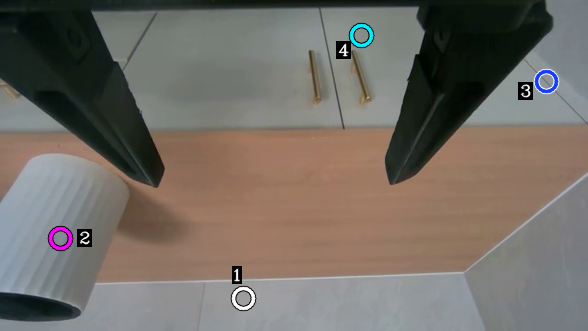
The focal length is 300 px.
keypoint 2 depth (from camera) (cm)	37.1
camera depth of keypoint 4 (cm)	65.2
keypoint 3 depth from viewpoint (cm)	58.1
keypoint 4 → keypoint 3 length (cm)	37.7
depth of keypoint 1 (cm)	85.4
